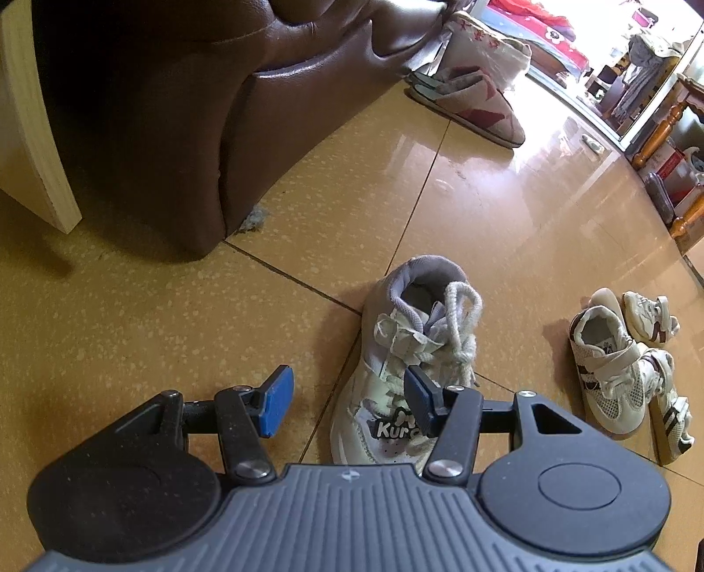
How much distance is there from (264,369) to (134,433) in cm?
15.5

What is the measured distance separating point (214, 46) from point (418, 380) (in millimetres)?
182

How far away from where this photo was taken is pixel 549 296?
35.8 cm

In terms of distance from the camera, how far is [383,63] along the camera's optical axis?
377mm

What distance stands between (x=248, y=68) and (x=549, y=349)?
37.4 centimetres

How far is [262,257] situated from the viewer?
26.7 centimetres

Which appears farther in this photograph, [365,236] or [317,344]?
[365,236]

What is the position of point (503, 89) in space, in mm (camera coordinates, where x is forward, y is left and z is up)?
(585, -349, 457)

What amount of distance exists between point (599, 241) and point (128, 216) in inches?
29.09

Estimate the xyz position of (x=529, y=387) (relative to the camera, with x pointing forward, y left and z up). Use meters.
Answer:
(0.279, -0.178, -0.094)

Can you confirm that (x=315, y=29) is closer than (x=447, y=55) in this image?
Yes

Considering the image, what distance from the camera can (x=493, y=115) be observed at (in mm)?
508

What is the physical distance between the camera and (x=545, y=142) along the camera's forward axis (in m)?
0.691

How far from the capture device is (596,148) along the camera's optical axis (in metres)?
0.939

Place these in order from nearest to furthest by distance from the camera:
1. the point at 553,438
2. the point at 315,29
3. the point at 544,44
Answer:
the point at 553,438 < the point at 315,29 < the point at 544,44

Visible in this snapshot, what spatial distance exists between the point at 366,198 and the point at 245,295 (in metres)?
0.170

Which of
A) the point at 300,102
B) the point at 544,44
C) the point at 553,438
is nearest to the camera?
the point at 553,438

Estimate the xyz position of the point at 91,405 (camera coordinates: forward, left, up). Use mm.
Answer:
(165, 177, -78)

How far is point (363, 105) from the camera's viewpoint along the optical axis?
1.406 ft

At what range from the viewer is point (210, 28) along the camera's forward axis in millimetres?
111

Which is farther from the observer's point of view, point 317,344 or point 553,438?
point 317,344

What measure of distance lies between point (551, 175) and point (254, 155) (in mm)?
630

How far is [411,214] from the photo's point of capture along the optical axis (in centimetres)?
35.2
